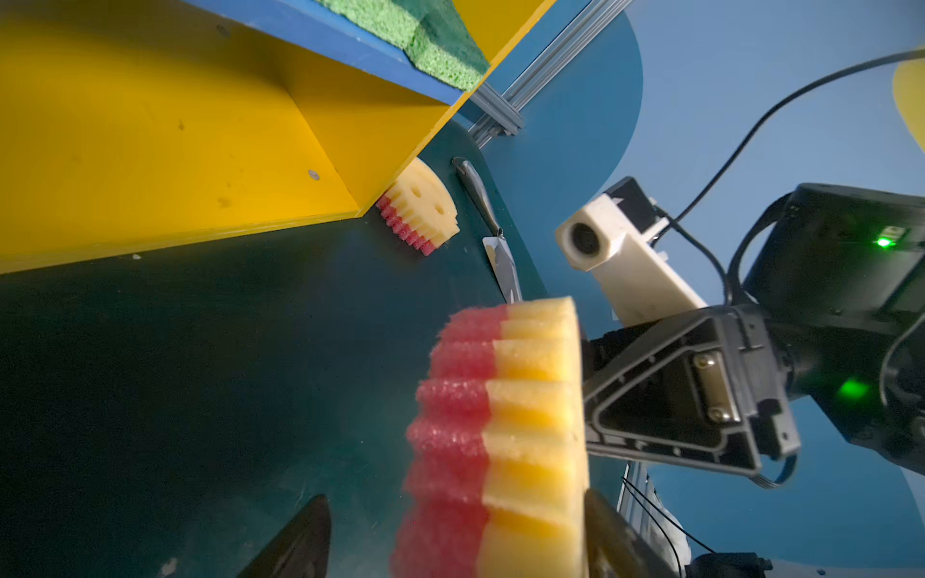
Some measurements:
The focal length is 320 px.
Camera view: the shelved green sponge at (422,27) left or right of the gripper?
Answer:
left
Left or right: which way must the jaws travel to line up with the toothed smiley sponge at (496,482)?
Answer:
Going by the photo, right.
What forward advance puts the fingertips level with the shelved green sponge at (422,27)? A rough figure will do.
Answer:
15 centimetres ahead.
